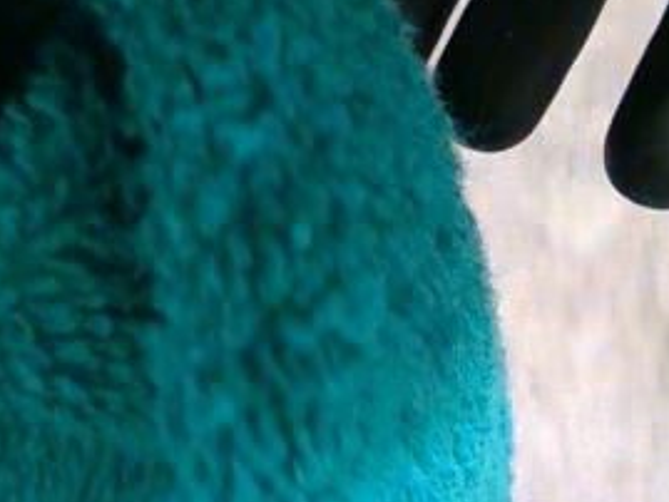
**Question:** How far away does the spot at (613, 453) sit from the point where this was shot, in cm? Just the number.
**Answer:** 52.1

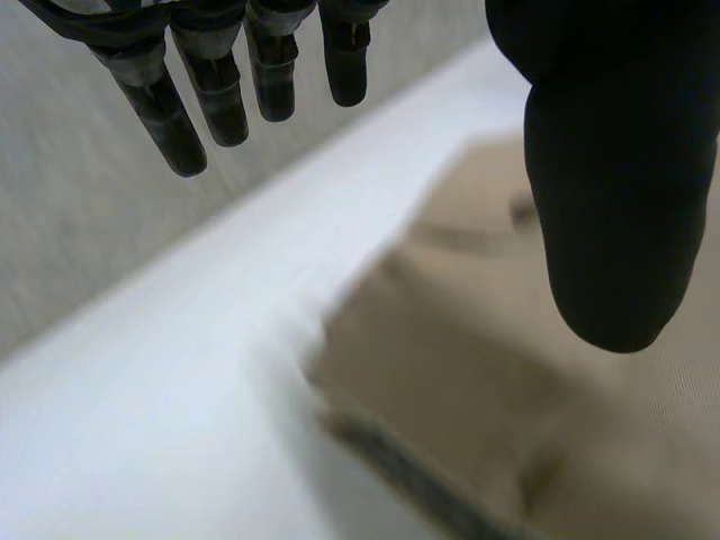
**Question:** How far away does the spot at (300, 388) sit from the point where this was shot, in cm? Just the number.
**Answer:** 26.8

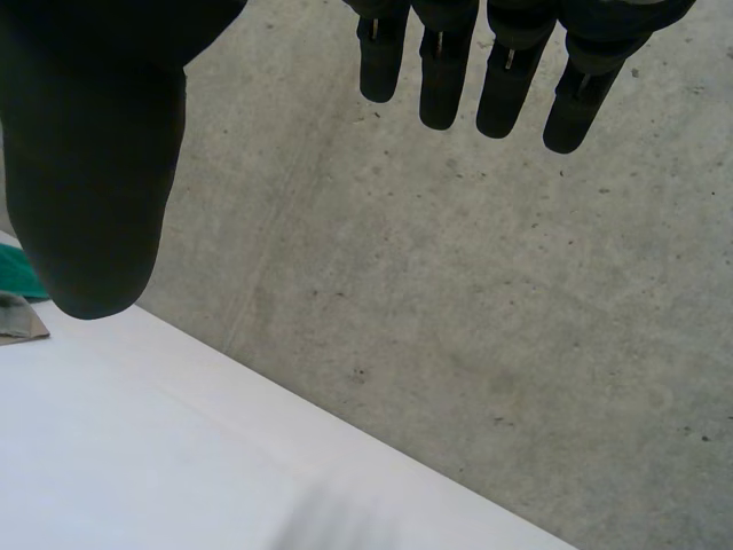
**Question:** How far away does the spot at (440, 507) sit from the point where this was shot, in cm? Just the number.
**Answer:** 55.2

